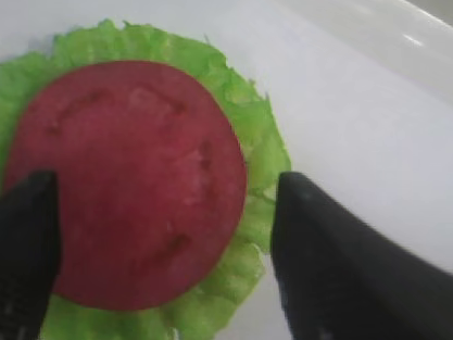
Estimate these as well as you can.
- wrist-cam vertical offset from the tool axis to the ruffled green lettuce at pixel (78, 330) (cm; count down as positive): 7.3
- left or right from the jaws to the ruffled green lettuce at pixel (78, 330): left
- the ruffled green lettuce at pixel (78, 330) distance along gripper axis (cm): 3.7
